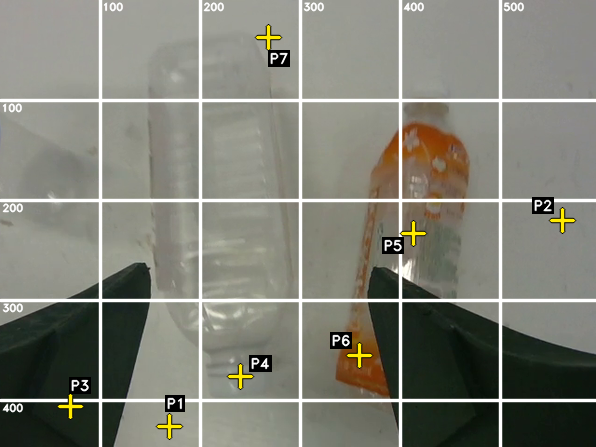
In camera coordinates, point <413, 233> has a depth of 0.250 meters.
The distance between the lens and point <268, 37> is 0.351 meters.
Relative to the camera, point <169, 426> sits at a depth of 0.281 meters.
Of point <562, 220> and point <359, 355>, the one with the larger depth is point <562, 220>.
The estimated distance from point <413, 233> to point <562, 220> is 0.139 meters.
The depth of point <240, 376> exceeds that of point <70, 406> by 0.151 meters.
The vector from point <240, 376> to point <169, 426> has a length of 0.091 meters.
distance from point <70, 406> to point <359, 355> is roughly 0.183 meters
